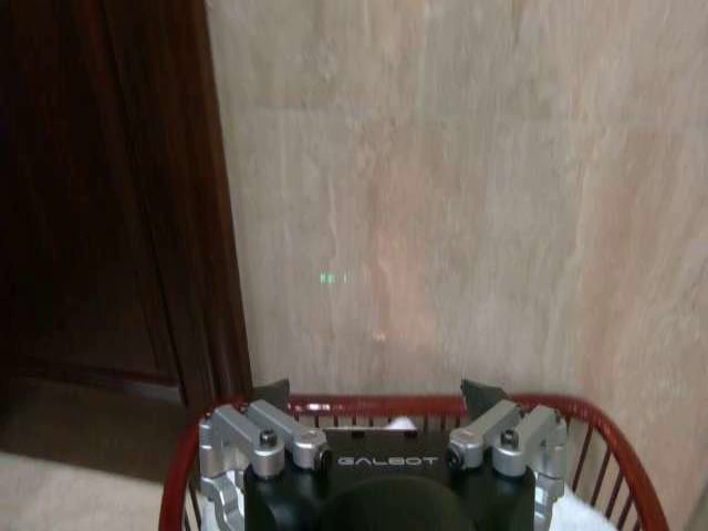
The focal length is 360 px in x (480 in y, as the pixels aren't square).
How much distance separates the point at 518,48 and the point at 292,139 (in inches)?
7.70

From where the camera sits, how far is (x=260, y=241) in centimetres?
36.7

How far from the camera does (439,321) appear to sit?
0.361 m

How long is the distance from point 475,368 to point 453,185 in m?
0.150

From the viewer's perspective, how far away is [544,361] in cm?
35.6

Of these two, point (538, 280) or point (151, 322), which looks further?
point (151, 322)

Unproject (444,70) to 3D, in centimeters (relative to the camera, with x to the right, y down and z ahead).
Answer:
(6.9, -12.1, 28.8)

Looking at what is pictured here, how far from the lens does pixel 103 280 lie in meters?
0.551

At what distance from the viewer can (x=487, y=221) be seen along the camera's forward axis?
322mm

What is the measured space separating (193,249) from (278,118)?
0.416 feet

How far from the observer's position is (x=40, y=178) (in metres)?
0.513

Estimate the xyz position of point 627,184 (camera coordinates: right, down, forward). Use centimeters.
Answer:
(22.2, -5.3, 29.2)

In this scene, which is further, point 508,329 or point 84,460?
point 84,460

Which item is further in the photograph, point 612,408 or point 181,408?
point 181,408

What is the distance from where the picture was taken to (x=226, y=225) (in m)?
0.355

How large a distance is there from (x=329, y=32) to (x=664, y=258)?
1.053 ft

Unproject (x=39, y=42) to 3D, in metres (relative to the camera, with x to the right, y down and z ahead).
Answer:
(-0.398, -0.212, 0.440)

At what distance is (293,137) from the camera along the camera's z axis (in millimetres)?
326

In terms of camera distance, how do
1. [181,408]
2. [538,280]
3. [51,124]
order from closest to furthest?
[538,280]
[51,124]
[181,408]

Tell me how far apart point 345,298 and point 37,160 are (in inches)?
19.06

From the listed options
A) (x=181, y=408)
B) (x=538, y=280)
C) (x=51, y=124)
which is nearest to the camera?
(x=538, y=280)

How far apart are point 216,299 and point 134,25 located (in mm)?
257

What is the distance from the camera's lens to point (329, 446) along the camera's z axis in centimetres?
13.2
